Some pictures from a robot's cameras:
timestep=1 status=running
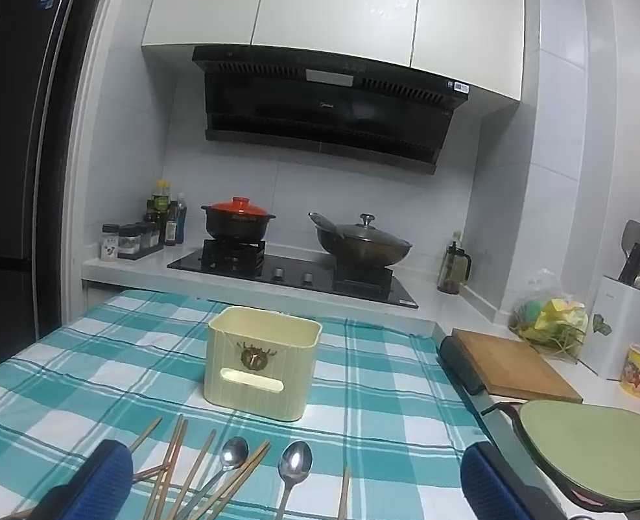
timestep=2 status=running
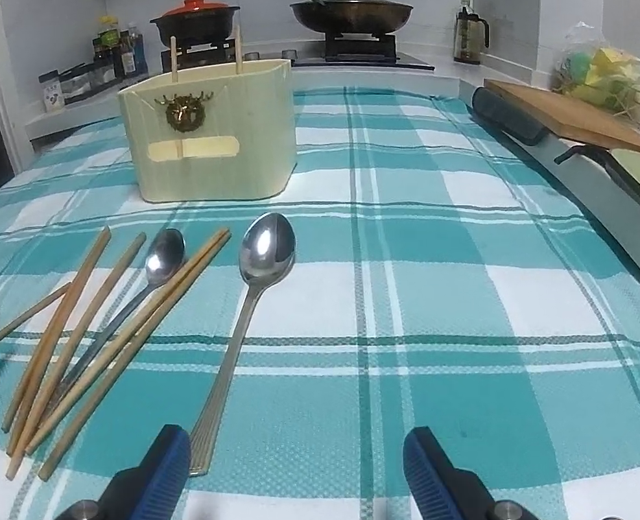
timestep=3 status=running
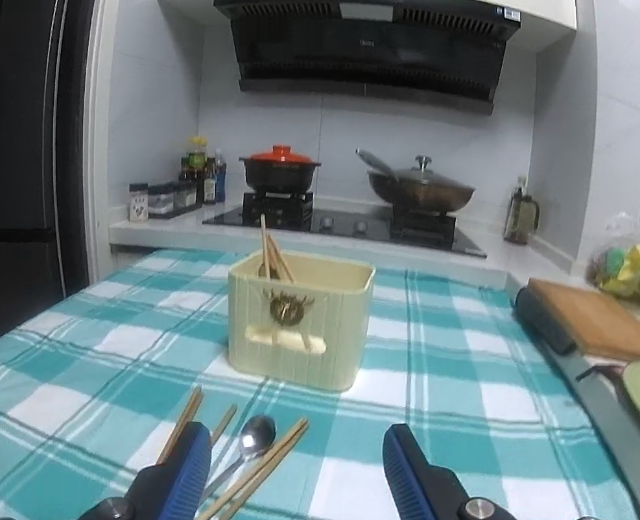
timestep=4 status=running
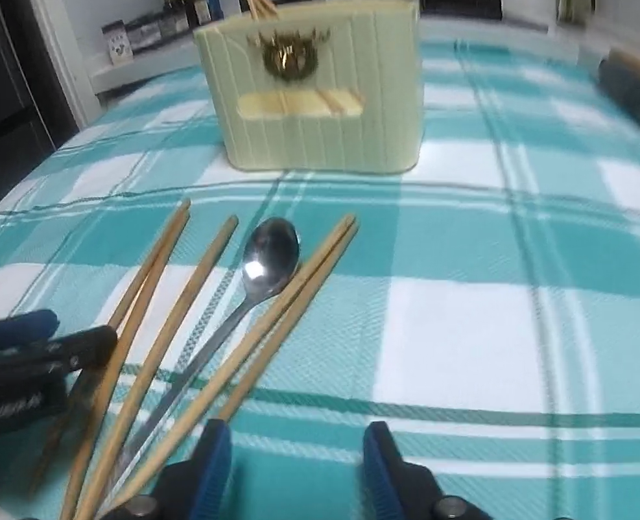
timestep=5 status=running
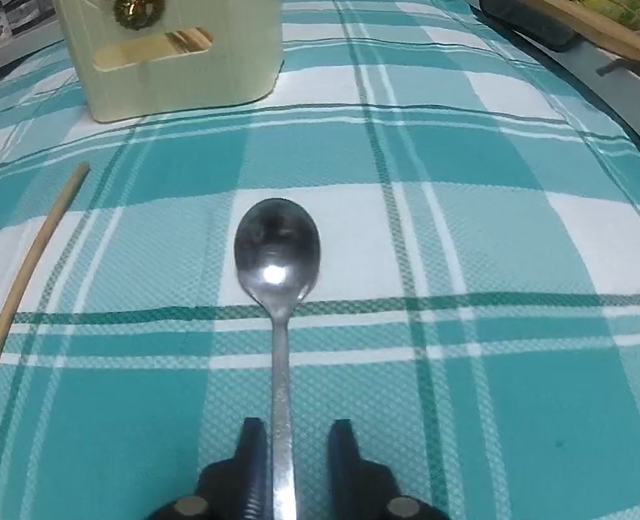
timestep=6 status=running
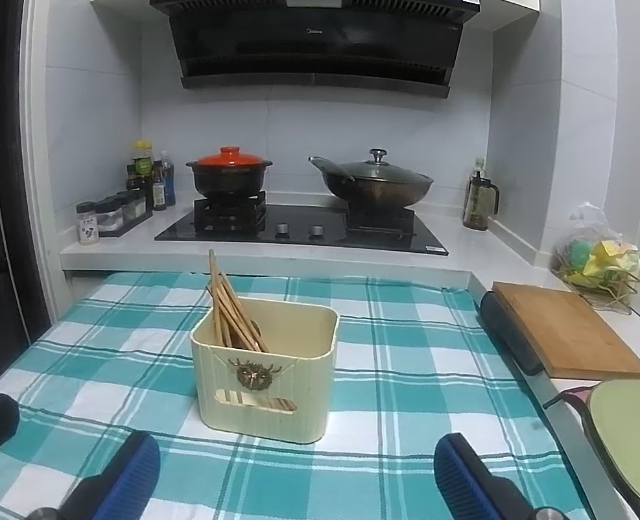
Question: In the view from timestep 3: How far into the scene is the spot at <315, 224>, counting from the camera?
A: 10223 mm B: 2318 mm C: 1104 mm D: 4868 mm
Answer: C: 1104 mm

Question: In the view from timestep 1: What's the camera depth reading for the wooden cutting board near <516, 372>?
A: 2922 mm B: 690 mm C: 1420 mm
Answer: B: 690 mm

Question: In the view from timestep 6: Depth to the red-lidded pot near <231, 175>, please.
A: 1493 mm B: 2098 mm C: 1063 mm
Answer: C: 1063 mm

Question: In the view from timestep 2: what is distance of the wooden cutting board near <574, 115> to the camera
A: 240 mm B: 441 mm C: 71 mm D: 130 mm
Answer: B: 441 mm

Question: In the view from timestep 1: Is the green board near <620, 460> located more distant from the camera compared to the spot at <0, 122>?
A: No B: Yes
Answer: A: No

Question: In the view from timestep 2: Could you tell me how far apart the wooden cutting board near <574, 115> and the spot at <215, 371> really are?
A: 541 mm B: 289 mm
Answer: A: 541 mm

